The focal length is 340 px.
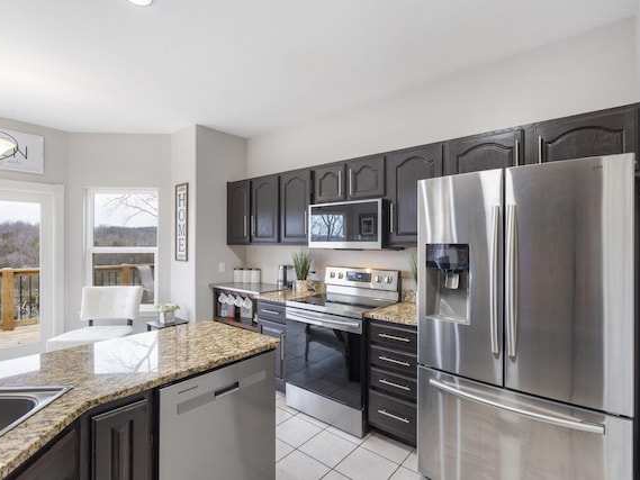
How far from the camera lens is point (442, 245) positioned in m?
2.02

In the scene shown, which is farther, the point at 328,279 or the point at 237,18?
the point at 328,279

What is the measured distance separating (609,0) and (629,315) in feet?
5.67

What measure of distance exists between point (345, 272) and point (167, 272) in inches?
91.0

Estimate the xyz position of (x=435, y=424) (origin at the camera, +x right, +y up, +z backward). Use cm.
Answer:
(68, -109, -200)

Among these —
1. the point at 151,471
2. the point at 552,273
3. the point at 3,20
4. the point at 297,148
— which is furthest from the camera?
the point at 297,148

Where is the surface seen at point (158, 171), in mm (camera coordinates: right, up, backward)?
(-1994, 842, -4113)

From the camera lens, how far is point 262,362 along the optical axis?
1671 mm

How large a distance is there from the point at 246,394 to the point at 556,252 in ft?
5.31

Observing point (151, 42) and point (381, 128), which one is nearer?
point (151, 42)

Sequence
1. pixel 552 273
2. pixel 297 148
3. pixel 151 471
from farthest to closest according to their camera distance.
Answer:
pixel 297 148
pixel 552 273
pixel 151 471

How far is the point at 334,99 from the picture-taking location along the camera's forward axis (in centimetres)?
313

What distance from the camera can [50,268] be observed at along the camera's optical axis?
3.83 meters

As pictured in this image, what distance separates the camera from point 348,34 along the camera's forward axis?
7.07 ft

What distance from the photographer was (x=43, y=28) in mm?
2055

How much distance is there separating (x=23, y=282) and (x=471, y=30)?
488cm

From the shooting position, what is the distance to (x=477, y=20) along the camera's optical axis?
2043 millimetres

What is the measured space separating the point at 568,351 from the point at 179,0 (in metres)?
2.67

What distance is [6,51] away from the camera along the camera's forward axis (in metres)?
2.29

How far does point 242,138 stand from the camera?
4.27 meters

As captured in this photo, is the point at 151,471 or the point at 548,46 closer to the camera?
the point at 151,471

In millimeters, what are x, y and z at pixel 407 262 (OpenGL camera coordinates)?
(749, -193, -2905)

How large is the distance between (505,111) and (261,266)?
2924 mm
